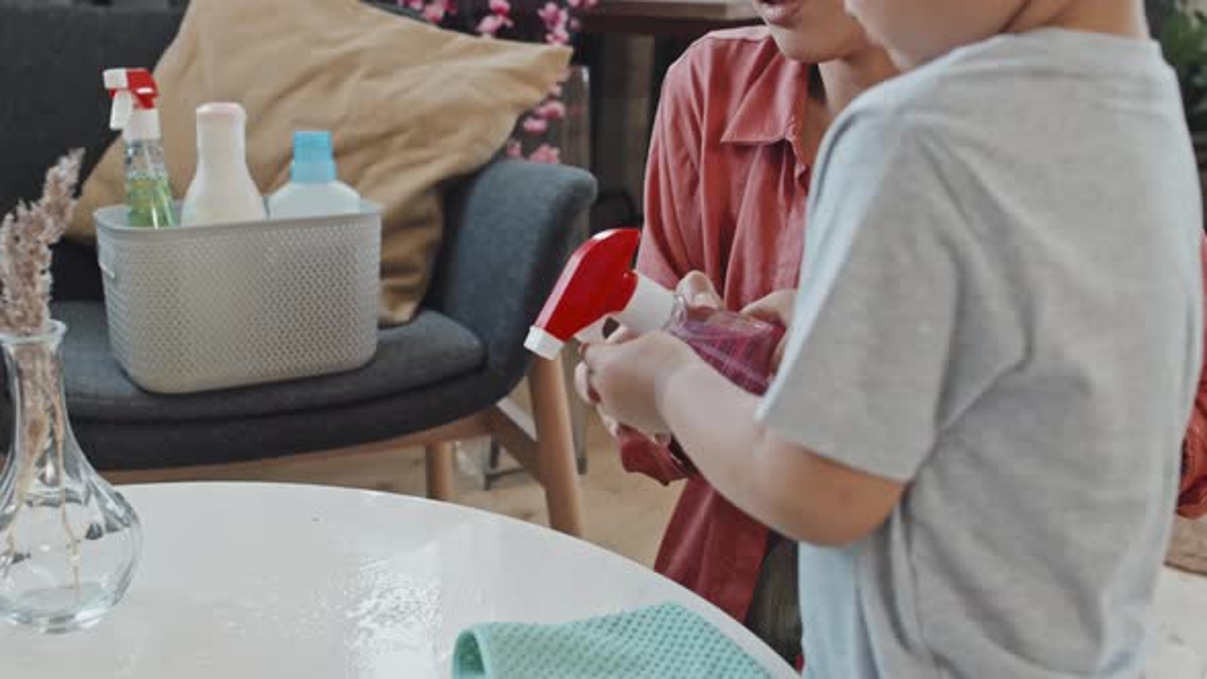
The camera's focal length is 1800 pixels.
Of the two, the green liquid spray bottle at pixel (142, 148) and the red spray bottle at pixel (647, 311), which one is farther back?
green liquid spray bottle
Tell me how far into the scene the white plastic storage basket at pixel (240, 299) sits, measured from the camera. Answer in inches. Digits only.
74.0
